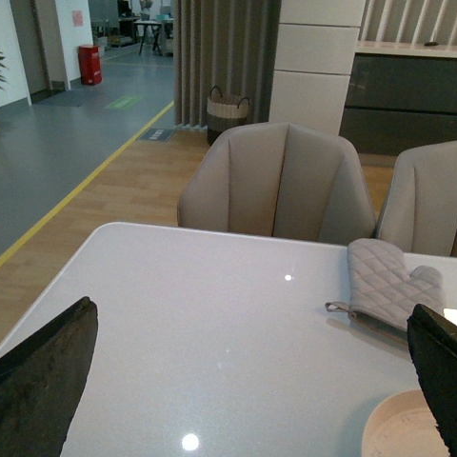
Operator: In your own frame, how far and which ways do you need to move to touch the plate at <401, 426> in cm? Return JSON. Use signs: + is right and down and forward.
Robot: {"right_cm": 20.3, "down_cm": 33.5, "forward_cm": 18.4}
